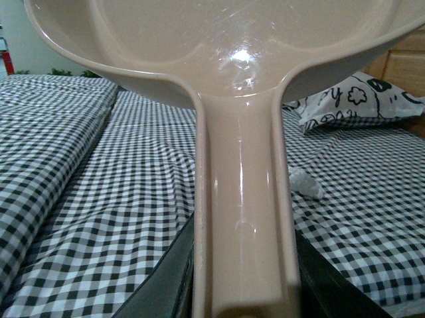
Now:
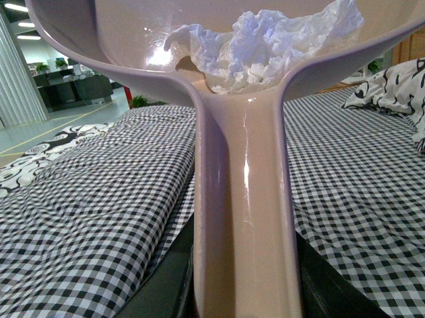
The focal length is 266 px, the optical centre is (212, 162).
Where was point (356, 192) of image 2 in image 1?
hidden
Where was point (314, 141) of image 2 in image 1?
hidden
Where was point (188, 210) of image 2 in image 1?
[93, 173]
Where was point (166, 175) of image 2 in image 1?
[67, 135]
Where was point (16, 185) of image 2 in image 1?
out of view
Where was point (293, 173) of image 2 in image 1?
hidden
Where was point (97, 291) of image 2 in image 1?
out of view
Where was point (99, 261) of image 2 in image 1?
out of view
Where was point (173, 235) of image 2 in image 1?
[75, 195]
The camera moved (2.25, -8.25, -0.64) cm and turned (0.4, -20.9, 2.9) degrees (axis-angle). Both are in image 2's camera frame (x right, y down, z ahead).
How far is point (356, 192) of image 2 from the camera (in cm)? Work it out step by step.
Match in image 1: hidden, so can't triangulate
Depth ≈ 59.2 cm
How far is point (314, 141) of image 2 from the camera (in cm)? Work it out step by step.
Match in image 1: hidden, so can't triangulate
Depth ≈ 92.9 cm
